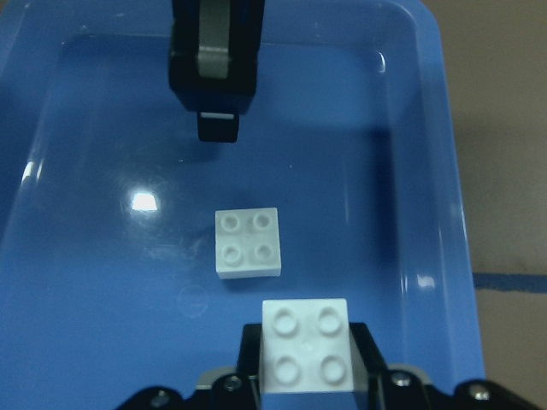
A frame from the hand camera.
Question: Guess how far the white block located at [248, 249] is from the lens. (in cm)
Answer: Maybe 19.6 cm.

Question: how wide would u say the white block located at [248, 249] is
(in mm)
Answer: Just about 31 mm.

